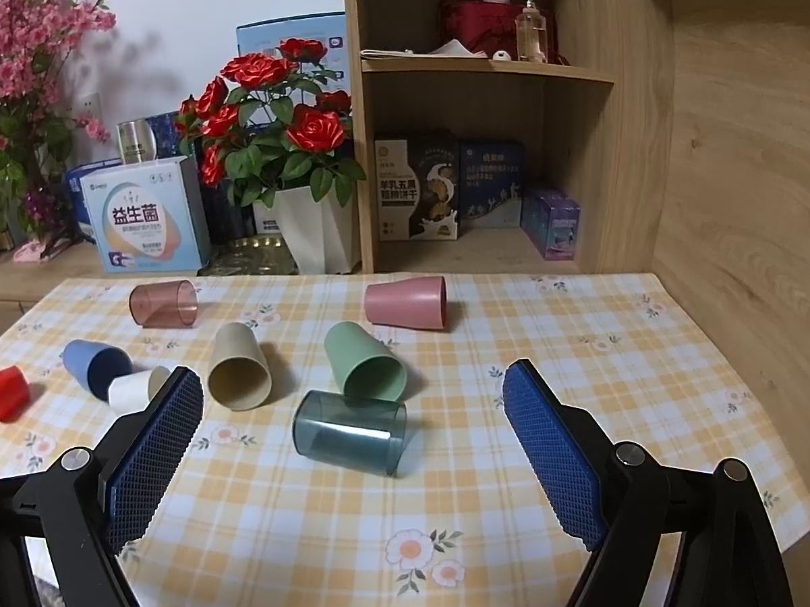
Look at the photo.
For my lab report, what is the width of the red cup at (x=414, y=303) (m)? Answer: About 0.065 metres, judging by the image.
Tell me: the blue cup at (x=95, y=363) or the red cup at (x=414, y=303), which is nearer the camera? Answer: The blue cup sits closer.
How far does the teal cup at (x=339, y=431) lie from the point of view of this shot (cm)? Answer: Somewhere near 33.8 centimetres.
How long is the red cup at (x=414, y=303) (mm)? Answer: 109 millimetres end to end.
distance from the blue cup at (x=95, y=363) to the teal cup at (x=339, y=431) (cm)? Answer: Around 30.9 centimetres, point to point.
